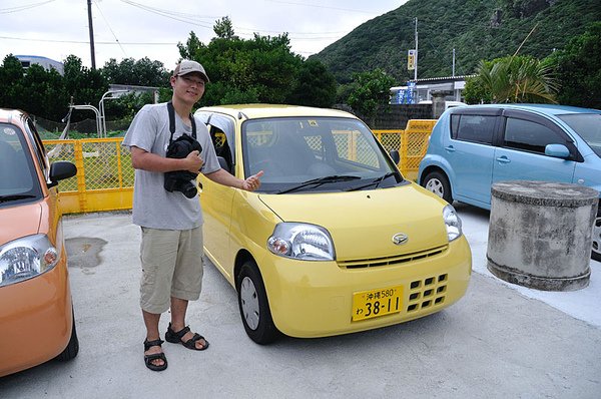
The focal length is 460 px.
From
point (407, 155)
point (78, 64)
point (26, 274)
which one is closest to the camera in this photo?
point (26, 274)

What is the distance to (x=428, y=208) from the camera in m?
3.20

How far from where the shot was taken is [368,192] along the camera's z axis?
3.27 m

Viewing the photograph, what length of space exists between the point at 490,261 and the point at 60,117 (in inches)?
972

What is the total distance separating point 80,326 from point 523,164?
194 inches

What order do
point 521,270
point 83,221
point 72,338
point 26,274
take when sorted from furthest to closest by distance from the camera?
point 83,221, point 521,270, point 72,338, point 26,274

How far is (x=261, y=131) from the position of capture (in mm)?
3688

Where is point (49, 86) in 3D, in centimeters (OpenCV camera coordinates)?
(-1272, -571, 2319)

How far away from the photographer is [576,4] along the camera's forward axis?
29.0m

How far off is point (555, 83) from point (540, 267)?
6.95 meters

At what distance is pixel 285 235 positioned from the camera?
2.81m

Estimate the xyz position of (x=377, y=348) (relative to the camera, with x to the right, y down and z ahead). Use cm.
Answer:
(52, 100, 308)

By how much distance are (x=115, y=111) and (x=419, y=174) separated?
23.7 metres

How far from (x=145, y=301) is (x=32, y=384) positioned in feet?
2.52

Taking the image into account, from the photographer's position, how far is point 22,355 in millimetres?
2338

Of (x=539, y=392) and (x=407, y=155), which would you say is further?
(x=407, y=155)

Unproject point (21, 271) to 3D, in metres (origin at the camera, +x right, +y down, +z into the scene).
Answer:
(-1.44, 0.37, 2.36)

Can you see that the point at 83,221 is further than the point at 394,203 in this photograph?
Yes

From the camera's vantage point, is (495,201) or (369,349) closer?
(369,349)

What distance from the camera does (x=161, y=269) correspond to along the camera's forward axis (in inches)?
109

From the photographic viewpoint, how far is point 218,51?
18297mm

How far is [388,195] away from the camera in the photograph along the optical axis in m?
3.26

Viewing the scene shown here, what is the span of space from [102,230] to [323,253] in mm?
4239
